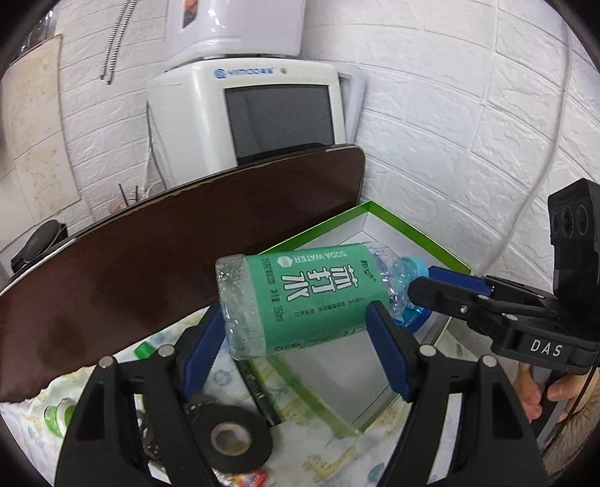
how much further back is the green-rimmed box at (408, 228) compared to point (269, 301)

23.1 centimetres

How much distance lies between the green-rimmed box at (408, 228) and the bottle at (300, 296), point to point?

28.8 centimetres

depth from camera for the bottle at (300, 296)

10.9 centimetres

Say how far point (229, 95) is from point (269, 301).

20.9 centimetres

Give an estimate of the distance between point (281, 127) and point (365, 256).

19.9 centimetres

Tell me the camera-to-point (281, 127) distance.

25.0 centimetres

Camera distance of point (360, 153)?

29.7 centimetres

